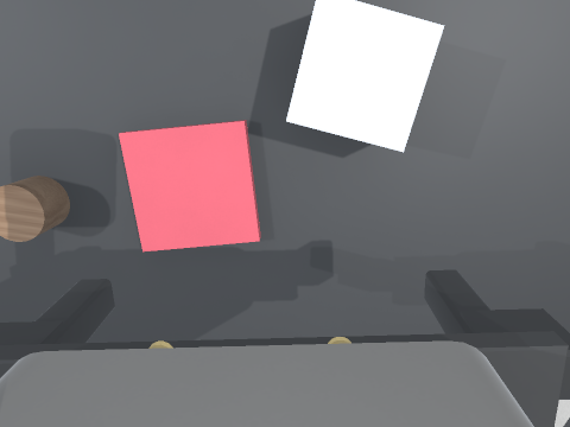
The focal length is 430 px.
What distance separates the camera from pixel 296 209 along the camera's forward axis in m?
0.207

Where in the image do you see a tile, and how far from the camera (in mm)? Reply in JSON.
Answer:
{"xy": [191, 185], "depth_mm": 198}

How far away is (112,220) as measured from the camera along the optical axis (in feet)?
0.695

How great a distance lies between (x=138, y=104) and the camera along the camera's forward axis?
0.645 ft

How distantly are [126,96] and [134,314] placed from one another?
109 mm

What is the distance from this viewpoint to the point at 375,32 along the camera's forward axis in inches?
5.69

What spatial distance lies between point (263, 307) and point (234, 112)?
0.098m

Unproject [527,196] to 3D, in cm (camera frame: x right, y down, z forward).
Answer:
(11.5, -0.8, 20.2)

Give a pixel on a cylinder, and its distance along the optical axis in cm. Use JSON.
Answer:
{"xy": [26, 208], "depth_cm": 18.8}

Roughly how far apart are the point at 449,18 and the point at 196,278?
16.7cm

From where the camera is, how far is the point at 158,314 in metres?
0.225

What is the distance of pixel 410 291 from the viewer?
21.7 cm

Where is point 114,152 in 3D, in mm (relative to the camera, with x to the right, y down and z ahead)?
(-79, -28, 203)

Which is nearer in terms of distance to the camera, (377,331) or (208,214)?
(208,214)

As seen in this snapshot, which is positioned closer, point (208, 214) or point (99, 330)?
point (208, 214)

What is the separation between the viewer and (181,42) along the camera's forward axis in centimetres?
18.9

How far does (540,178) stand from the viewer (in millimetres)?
200

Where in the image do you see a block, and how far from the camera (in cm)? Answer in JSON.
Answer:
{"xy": [363, 72], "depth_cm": 14.8}

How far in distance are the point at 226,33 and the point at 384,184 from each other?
9.7 centimetres
